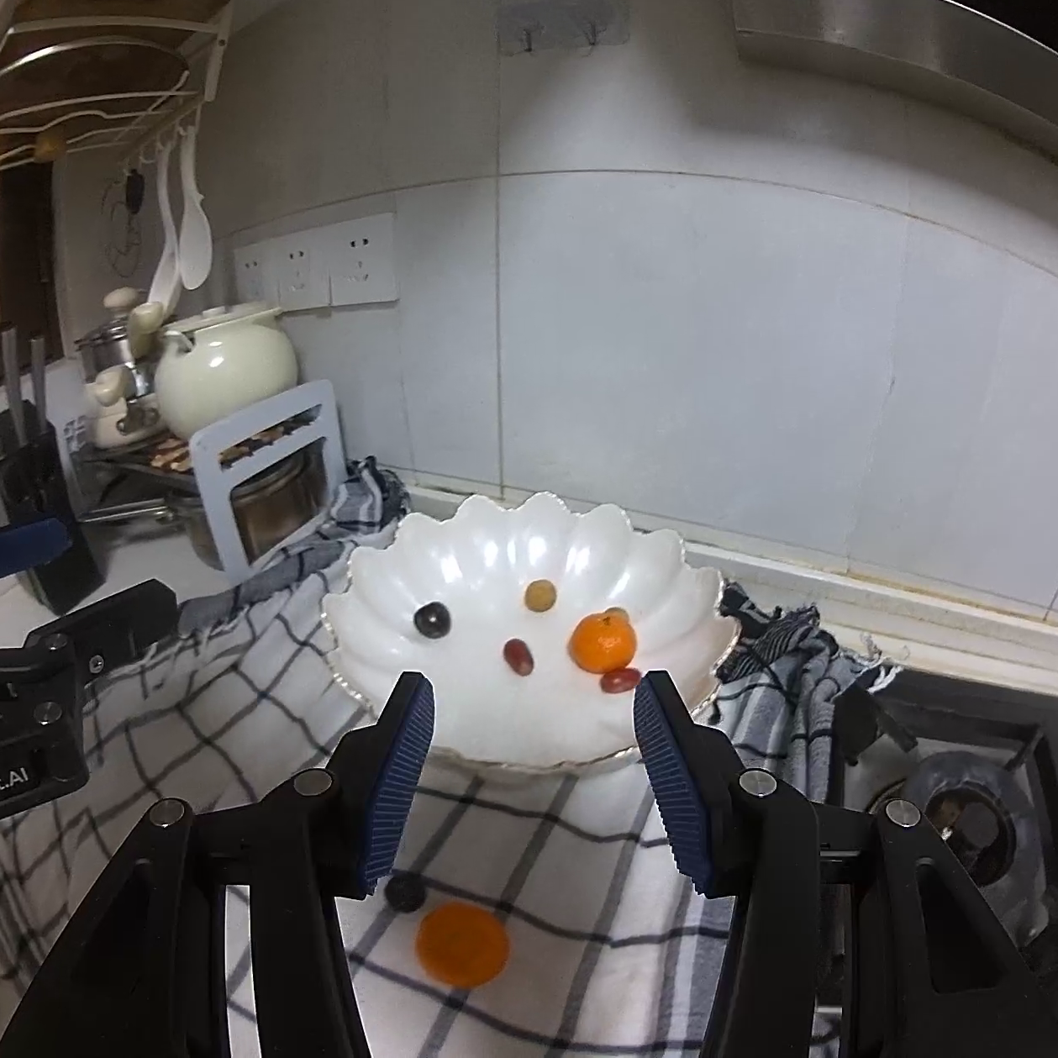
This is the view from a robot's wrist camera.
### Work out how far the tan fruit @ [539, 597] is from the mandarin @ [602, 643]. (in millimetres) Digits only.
83

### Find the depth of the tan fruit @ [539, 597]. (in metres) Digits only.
0.422

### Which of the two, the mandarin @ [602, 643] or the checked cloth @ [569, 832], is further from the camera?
mandarin

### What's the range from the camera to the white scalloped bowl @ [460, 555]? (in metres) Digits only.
0.446

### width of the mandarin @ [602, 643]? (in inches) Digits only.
2.0

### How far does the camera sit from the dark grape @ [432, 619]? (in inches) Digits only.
15.4

